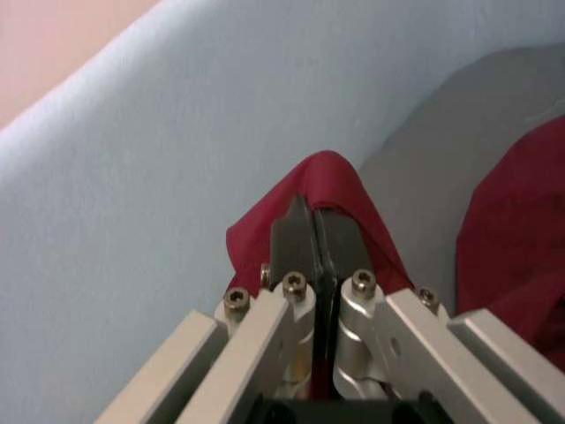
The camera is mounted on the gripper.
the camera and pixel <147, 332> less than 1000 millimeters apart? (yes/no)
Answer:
yes
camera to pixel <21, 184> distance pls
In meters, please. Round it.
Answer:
Around 0.37 meters.
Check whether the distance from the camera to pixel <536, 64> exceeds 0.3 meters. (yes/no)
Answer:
yes
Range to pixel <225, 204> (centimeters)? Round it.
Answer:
The depth is 49 centimeters.
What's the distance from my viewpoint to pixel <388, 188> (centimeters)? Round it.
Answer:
It's about 51 centimeters away.
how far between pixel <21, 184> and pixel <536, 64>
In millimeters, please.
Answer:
It comes to 838 millimeters.
